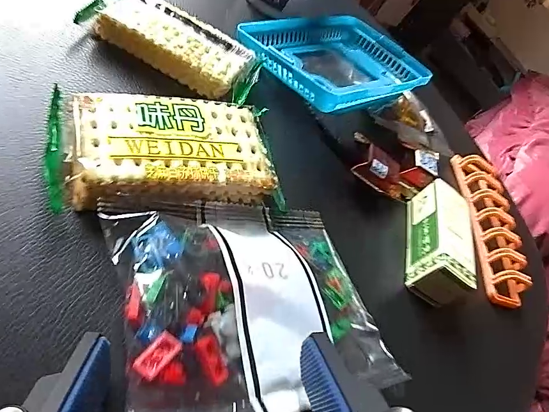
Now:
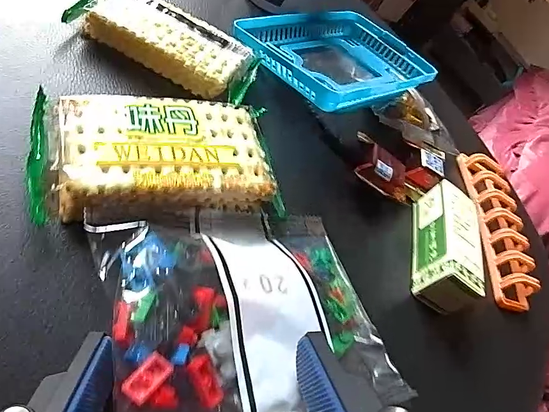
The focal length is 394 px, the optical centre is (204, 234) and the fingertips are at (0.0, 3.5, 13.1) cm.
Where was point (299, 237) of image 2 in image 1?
[298, 229]
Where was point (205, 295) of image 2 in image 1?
[211, 279]
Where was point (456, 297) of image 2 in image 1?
[448, 290]
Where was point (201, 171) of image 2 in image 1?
[207, 165]
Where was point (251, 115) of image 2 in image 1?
[254, 114]
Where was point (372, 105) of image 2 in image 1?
[369, 107]
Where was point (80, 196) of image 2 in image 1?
[95, 186]
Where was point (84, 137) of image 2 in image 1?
[97, 132]
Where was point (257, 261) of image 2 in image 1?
[260, 250]
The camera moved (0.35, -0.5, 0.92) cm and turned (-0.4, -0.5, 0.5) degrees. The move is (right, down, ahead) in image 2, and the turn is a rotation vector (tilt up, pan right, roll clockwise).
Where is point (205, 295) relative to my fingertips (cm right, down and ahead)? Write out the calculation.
In image 1: (211, 279)
Lens distortion: small
Corrected for the turn = (211, 279) rotated by (0.4, 0.5, -0.5) degrees = (215, 276)
Disparity in y = 276 - 295 = -19 px
Pixels from centre = 276 - 234 = 42 px
Depth = (focal length * move down - pixels from centre * move ahead) / disparity = (394 * (-0.5) - 42 * 0.92) / (-19) = (-197 - 38.64) / (-19) = -235.64 / (-19) = 12.4 cm
Right of the camera = (x - centre x) * depth / focal length = (205 - 204) * 12.4 / 394 = 0.0 cm
Down from the camera = (y - centre y) * depth / focal length = (295 - 234) * 12.4 / 394 = 1.9 cm
From the fingertips = (right, down, depth) - fingertips = (0.0, 1.9, 12.4) - (0.0, 3.5, 13.1) = (0.0, -1.6, -0.7) cm
Between the fingers? maybe
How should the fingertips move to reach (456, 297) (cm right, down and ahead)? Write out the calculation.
In image 1: (448, 290)
Lens distortion: too large to triangulate
Depth by eye: about 17.9 cm
Right of the camera: about 13.6 cm
Down from the camera: about 3.4 cm
From the fingertips = (right, down, depth) - fingertips = (13.6, 3.4, 17.9) - (0.0, 3.5, 13.1) = (13.6, -0.1, 4.8) cm
Between the fingers? no
